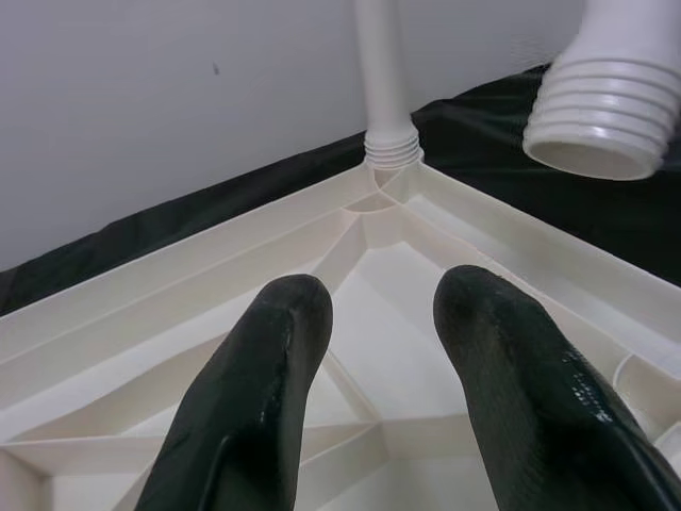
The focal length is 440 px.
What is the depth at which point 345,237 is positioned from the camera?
320 millimetres

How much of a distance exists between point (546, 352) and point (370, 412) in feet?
0.490

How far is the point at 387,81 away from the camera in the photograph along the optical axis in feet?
1.166

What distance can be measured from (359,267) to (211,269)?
102mm

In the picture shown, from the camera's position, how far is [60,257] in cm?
42.2

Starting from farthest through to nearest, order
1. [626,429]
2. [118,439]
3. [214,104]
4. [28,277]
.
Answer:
1. [214,104]
2. [28,277]
3. [118,439]
4. [626,429]

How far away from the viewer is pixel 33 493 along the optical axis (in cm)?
20.4

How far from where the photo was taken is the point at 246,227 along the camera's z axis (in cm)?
32.2

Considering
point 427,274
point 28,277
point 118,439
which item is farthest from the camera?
point 28,277

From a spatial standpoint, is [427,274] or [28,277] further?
[28,277]

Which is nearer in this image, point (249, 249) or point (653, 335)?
point (653, 335)

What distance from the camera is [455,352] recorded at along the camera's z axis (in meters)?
0.093

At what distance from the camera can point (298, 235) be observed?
0.312 meters

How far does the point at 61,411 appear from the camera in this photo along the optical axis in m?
0.226

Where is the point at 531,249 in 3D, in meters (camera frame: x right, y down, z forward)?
(0.114, -0.003, 0.266)

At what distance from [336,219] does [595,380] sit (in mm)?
283

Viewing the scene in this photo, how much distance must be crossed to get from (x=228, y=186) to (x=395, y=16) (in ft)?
0.779

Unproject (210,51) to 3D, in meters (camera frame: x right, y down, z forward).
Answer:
(-0.158, -0.235, 0.500)

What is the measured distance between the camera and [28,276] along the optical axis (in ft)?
1.327

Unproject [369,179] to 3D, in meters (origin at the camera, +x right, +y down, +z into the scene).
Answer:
(0.020, -0.062, 0.359)

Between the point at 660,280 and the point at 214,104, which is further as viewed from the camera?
the point at 214,104

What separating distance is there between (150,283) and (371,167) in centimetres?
19.4
